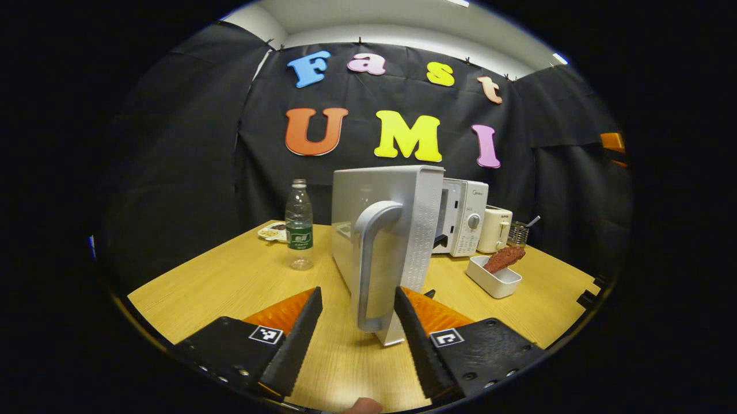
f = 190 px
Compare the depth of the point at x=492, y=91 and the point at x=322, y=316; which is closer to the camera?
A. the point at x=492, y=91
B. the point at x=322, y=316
B. the point at x=322, y=316

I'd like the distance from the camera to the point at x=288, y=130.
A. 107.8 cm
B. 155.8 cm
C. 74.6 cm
C. 74.6 cm

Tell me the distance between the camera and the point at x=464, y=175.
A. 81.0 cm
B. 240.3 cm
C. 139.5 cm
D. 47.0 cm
A. 81.0 cm

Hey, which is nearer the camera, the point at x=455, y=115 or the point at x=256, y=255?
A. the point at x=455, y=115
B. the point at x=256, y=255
B. the point at x=256, y=255

